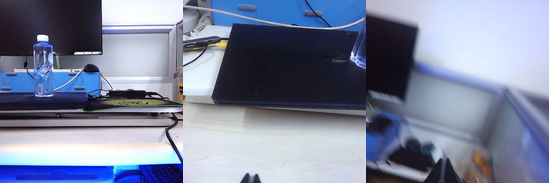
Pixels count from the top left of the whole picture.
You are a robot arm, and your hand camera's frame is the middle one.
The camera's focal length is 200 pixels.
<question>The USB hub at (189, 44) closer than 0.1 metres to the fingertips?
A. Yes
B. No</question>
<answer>B. No</answer>
